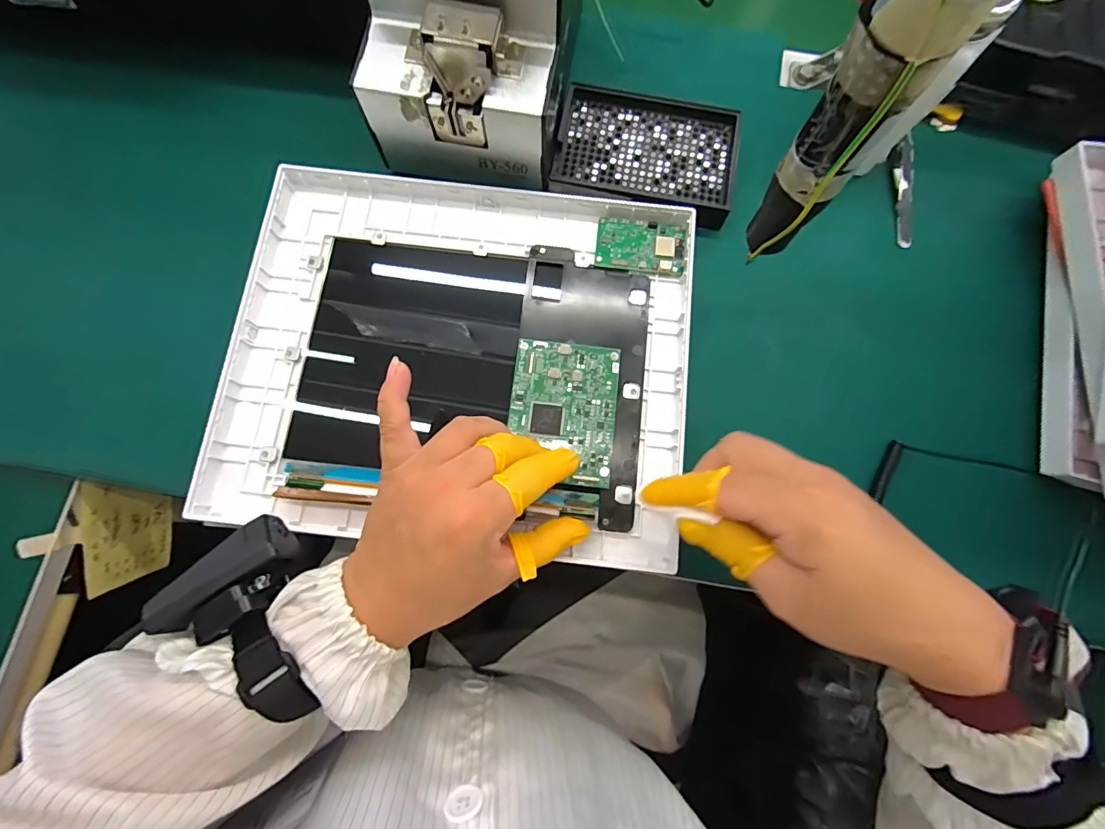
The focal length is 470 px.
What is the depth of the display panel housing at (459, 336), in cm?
32.9
